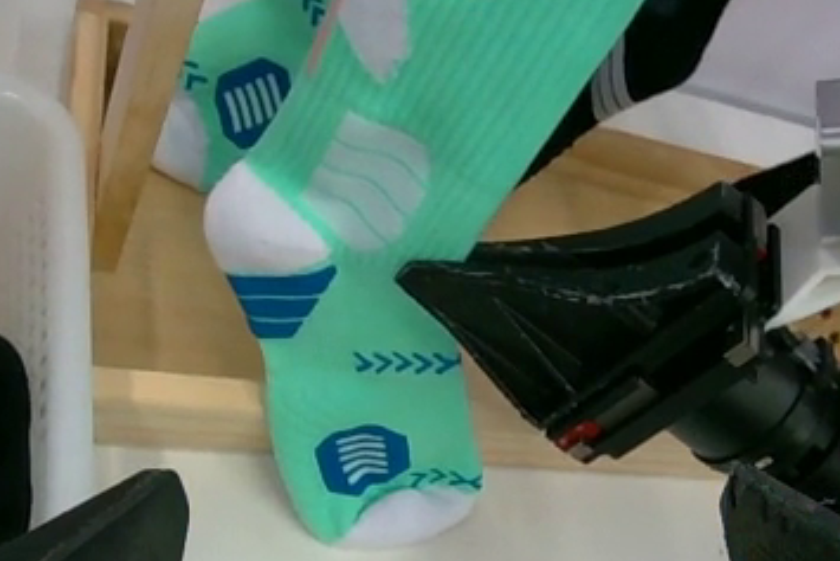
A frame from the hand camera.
> With the gripper fixed, is moving the clipped mint sock at [249, 50] to the right what it would take to align them?
(1) Yes (2) No
1
> i'm wondering: would 0.59 m forward leave the fingertips short of the clipped mint sock at [249, 50]?
(1) Yes (2) No
2
